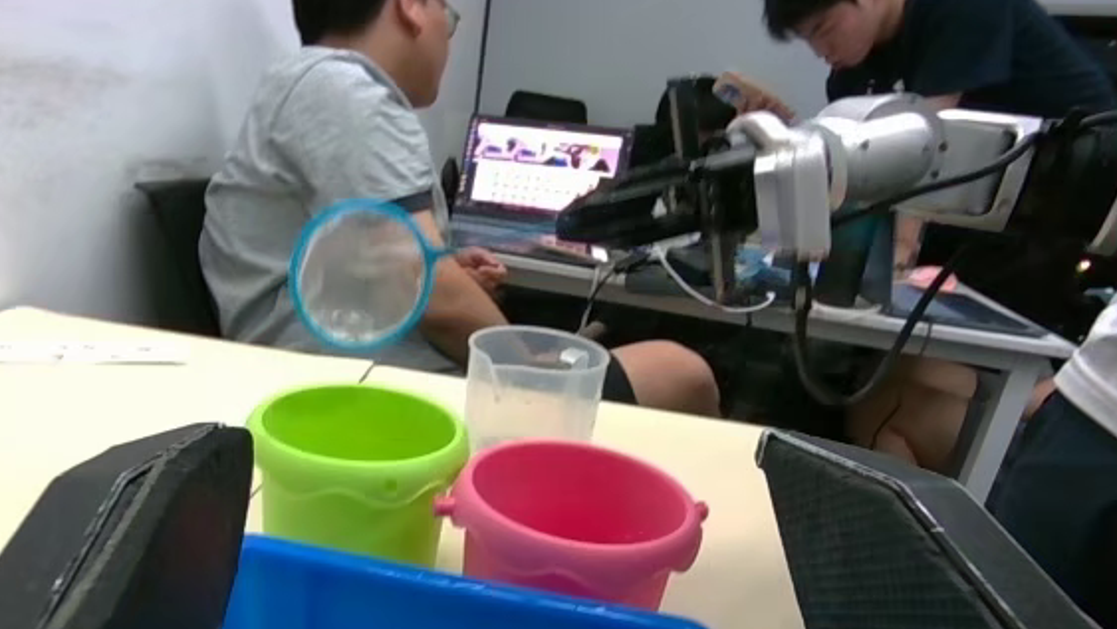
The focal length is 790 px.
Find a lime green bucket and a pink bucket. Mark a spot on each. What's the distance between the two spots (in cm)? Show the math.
Lime green bucket: at (370, 465), depth ≈ 35.7 cm
Pink bucket: at (574, 518), depth ≈ 41.0 cm
Gap across the image ≈ 10.4 cm
Depth gap = 41.0 - 35.7 = 5.3 cm
Total distance = √(gap across the image² + depth gap²) = √(10.4² + 5.3²) = 11.7 cm
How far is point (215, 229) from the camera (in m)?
0.998
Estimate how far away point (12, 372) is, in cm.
65.2
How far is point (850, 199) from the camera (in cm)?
39.6
